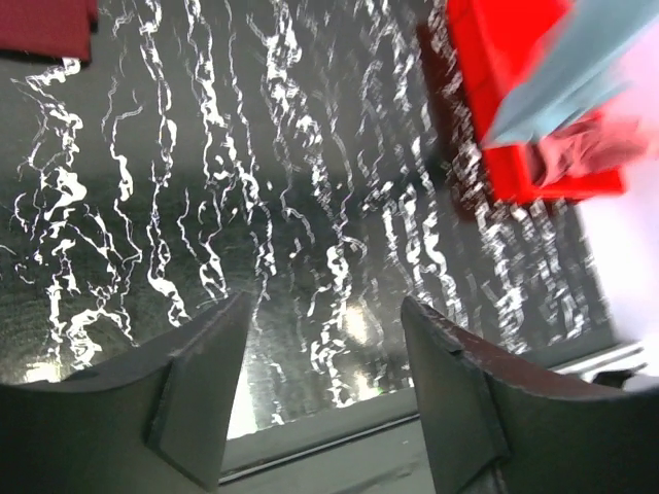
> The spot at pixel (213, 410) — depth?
about 110 mm
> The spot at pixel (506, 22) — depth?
about 831 mm
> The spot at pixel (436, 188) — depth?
about 647 mm
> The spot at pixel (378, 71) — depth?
about 652 mm
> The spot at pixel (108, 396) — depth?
about 64 mm
